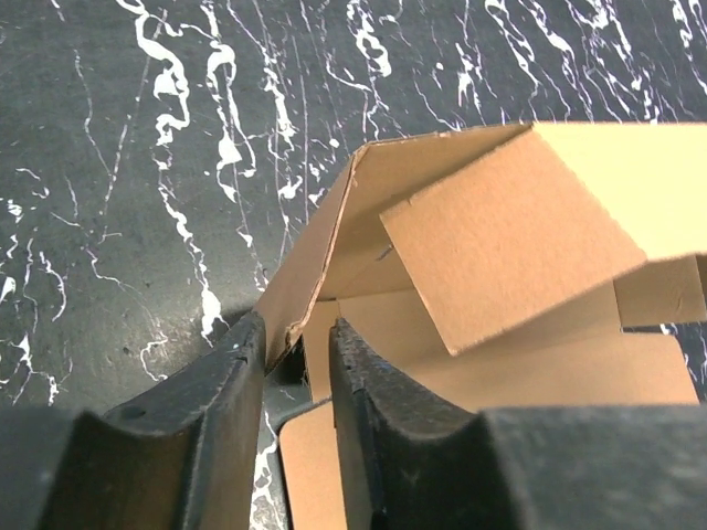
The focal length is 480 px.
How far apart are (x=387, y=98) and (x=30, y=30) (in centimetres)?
25.4

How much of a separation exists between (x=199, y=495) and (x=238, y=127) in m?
0.298

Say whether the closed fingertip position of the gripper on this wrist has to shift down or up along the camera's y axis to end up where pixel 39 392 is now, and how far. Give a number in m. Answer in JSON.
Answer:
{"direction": "down", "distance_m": 0.049}

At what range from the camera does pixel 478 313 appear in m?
0.167

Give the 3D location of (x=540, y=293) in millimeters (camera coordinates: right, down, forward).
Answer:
(59, 9, 158)

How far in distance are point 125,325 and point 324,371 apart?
0.404 ft

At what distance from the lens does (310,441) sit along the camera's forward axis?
28.9 cm

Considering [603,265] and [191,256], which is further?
[191,256]

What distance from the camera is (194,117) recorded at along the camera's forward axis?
313 mm

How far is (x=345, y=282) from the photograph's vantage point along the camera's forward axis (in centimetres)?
28.0

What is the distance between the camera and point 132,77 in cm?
30.1

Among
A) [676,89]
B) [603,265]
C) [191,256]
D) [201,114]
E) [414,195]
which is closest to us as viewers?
[603,265]

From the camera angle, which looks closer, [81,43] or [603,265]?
[603,265]

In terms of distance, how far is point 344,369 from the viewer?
0.103m

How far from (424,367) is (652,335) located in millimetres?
230

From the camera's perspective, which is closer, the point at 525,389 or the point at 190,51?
the point at 190,51

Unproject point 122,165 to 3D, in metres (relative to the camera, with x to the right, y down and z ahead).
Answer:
(-0.144, -0.062, 0.283)

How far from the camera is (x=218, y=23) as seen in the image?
1.112ft

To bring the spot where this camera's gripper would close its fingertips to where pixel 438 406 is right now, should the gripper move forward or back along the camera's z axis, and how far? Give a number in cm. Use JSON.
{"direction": "back", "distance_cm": 6.7}

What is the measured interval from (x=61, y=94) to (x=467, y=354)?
0.322 metres

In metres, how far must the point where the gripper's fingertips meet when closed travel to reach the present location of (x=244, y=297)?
0.155

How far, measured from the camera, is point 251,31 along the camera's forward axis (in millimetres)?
349

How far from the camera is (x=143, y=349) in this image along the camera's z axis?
0.262m

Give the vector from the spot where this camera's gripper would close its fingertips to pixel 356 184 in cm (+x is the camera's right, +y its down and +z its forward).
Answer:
(1.9, -4.6, 1.3)

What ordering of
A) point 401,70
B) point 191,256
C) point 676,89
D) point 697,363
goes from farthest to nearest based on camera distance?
point 676,89
point 697,363
point 401,70
point 191,256

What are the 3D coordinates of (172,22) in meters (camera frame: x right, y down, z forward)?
(-0.127, -0.171, 0.324)

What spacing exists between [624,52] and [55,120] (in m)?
0.556
